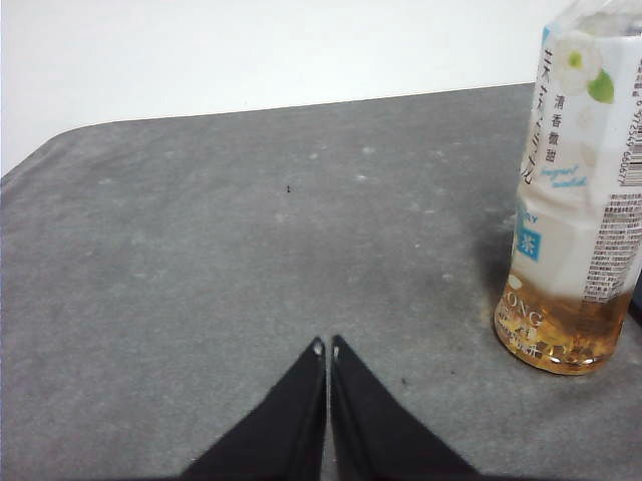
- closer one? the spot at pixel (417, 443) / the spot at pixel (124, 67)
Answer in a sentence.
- In this photo, of the spot at pixel (417, 443) and the spot at pixel (124, 67), the one closer to the camera is the spot at pixel (417, 443).
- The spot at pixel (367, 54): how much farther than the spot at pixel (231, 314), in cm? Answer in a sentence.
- The camera's distance to the spot at pixel (367, 54) is greater than its distance to the spot at pixel (231, 314) by 33 cm.
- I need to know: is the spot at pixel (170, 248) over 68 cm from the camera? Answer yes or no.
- no
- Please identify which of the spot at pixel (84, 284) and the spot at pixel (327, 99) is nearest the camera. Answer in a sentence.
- Of the two, the spot at pixel (84, 284) and the spot at pixel (327, 99), the one nearest the camera is the spot at pixel (84, 284).
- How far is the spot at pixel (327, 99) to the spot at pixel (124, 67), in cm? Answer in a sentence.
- The vector from the spot at pixel (327, 99) to the spot at pixel (124, 67) has a length of 28 cm.
